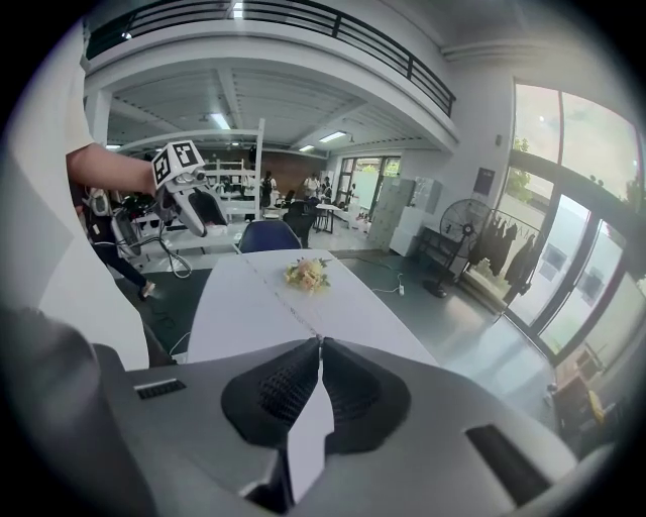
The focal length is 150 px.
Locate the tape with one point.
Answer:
[294, 311]

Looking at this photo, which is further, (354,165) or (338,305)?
(354,165)

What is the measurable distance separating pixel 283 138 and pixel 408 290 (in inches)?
233.23

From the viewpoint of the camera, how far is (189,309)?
1179 mm

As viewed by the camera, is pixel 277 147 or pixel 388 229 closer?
pixel 388 229

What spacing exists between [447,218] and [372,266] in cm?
184.9

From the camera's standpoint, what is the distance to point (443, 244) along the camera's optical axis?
8.263ft

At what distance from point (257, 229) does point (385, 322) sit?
95.7cm

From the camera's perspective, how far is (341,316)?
513 mm

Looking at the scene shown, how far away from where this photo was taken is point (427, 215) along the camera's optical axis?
2653mm

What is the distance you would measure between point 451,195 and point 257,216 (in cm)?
344.0

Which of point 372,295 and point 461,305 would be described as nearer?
point 372,295

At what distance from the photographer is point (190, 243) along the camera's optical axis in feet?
4.88

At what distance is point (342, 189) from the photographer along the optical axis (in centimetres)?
546.1

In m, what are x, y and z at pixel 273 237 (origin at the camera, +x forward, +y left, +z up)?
(1.067, 0.361, 0.187)

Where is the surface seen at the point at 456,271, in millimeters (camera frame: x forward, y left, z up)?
(2392, -2592, -146)

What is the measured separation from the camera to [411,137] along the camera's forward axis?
8.750ft

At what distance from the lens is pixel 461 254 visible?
2061mm
